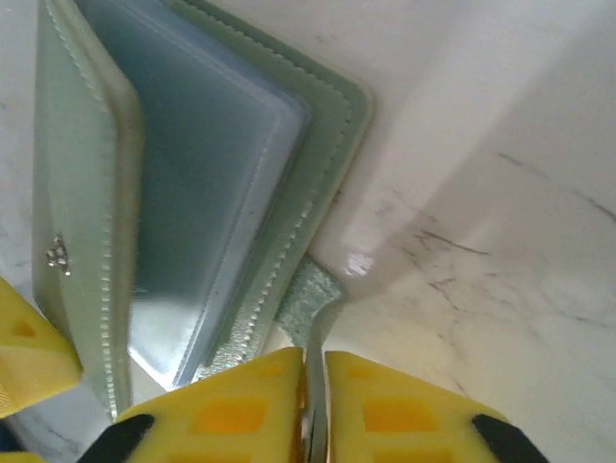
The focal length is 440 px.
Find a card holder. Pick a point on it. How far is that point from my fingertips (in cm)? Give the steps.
Where the fingertips would meet: pixel (314, 371), depth ≈ 9.3 cm
Card holder: pixel (196, 142), depth ≈ 9.7 cm
Forward = object depth - fingertip depth = 9.7 - 9.3 = 0.4 cm
Right of the fingertips ≈ -2.6 cm
Down from the fingertips ≈ -4.9 cm
Straight-line distance = sqrt(forward^2 + right^2 + down^2) = sqrt(0.4^2 + (-2.6)^2 + (-4.9)^2) = 5.6 cm
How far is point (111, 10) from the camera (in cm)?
9.9
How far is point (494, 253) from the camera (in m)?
0.080
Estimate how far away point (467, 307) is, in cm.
8.5
